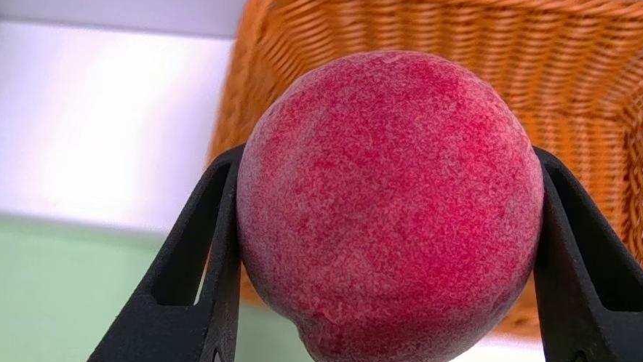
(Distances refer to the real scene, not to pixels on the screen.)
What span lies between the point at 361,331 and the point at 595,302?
4.0 centimetres

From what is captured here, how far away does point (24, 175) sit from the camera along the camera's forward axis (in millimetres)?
355

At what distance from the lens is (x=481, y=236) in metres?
0.08

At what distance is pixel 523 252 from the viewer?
89 millimetres

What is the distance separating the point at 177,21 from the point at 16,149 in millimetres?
155

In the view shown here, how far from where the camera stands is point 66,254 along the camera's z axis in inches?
13.21

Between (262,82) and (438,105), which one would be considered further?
(262,82)

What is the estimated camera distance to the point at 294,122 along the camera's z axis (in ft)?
0.32

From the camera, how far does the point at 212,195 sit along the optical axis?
0.11 m

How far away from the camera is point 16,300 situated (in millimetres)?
329

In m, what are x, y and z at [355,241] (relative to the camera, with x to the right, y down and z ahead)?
(0.006, 0.011, 0.084)

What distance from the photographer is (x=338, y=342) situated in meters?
0.09

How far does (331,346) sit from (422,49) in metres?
0.26

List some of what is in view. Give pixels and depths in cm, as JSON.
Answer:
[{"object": "peach", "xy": [387, 211], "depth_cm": 8.4}]

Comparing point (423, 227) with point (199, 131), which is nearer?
point (423, 227)

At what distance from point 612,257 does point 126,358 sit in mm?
88

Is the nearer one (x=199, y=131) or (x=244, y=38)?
(x=244, y=38)

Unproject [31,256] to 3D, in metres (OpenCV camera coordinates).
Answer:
(-0.203, 0.053, 0.337)
